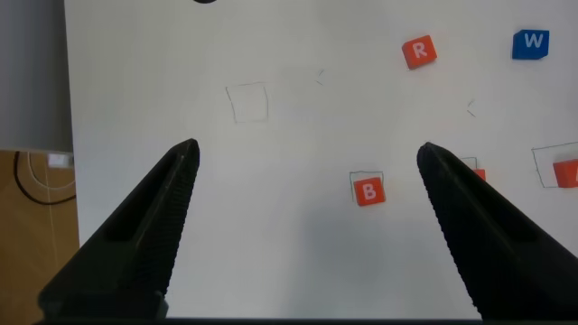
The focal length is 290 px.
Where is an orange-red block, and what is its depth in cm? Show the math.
Pixel: (564, 167)
Edges: (565, 161), (565, 187)
Size in the image = 187 - 161 = 26 px
True size ≈ 3.0 cm
Depth = focal length * true size / size in the image = 290 * 3.0 / 26 = 33.5 cm
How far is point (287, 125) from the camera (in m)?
0.364
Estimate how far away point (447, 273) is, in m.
0.341
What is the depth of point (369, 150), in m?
0.355
